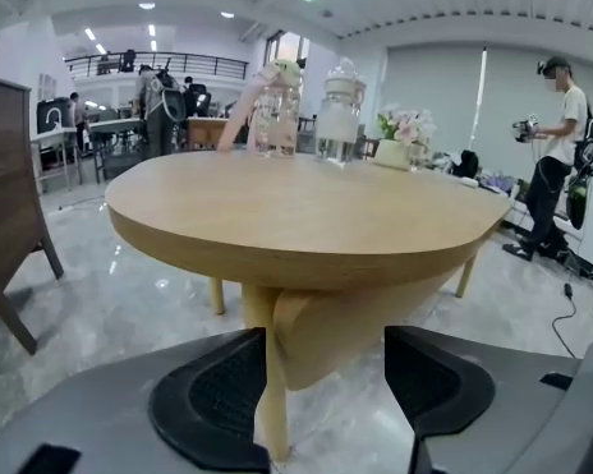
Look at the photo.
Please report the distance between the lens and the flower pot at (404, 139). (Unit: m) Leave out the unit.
0.43
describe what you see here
a gripper's two dark fingers face a light wooden table with clear jars and a pot of pink and white flowers on it, in a bright room with a few people and desks in the background.
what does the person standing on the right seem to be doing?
operating a handheld device while wearing a headset
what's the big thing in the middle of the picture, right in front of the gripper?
a light wooden table
